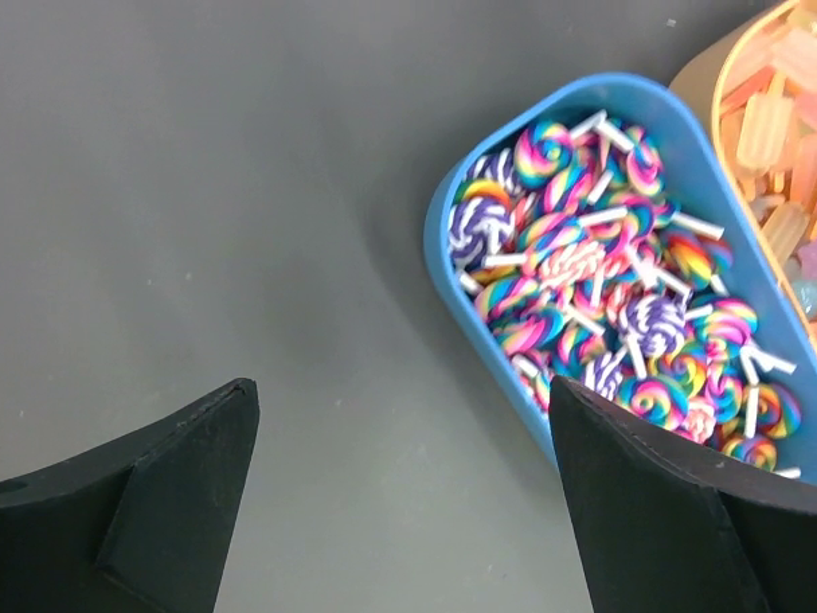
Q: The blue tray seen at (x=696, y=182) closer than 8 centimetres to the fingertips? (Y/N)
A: N
